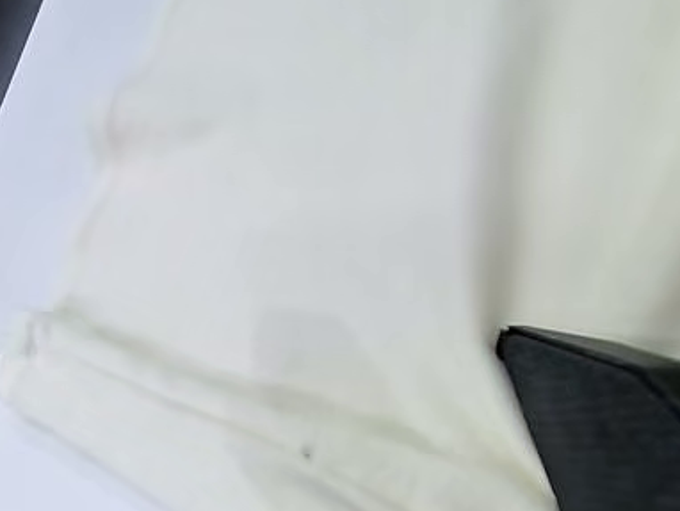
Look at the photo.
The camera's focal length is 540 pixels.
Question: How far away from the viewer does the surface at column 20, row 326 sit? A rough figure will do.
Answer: 247 millimeters

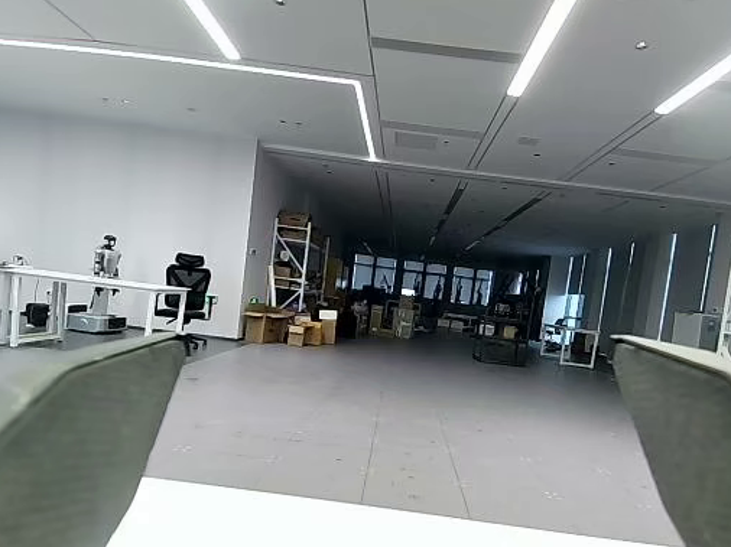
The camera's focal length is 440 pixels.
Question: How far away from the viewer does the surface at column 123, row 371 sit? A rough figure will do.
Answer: 74 millimeters

